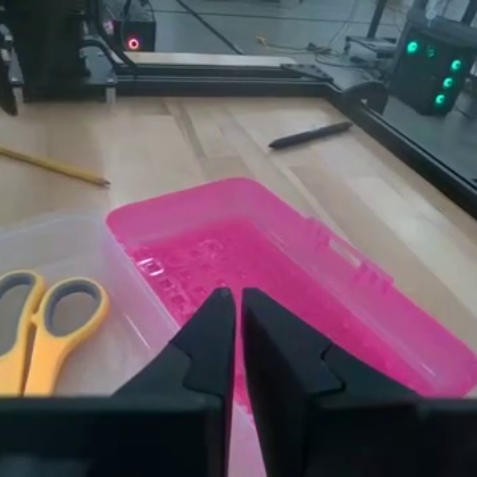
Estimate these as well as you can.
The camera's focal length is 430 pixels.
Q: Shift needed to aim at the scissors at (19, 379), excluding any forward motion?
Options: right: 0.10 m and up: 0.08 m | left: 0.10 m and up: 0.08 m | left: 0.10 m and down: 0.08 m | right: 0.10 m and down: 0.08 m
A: left: 0.10 m and down: 0.08 m
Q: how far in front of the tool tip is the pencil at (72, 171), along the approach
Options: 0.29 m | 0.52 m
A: 0.29 m
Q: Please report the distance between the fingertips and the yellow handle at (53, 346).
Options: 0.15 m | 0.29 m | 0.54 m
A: 0.15 m
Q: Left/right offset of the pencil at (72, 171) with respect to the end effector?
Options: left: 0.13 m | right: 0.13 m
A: left: 0.13 m
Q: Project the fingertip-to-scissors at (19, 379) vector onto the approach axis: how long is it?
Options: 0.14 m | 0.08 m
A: 0.08 m
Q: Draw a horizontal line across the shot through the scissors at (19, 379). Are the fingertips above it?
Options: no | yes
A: yes
